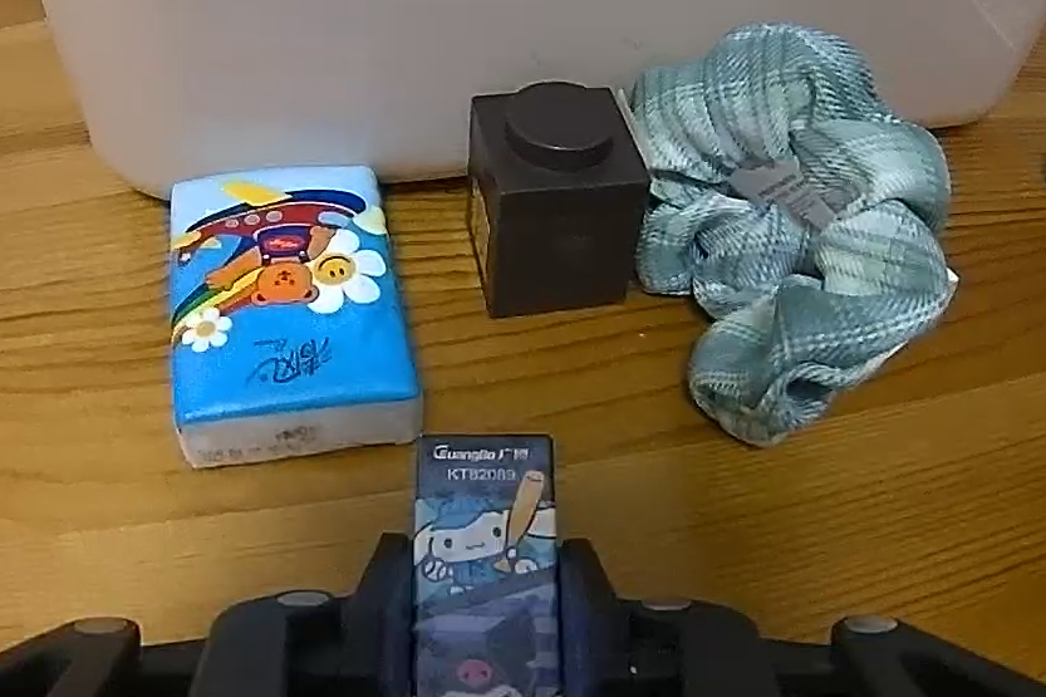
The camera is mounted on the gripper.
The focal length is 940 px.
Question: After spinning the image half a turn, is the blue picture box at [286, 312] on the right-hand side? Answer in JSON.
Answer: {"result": "yes"}

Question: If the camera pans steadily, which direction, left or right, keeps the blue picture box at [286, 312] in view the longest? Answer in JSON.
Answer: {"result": "left"}

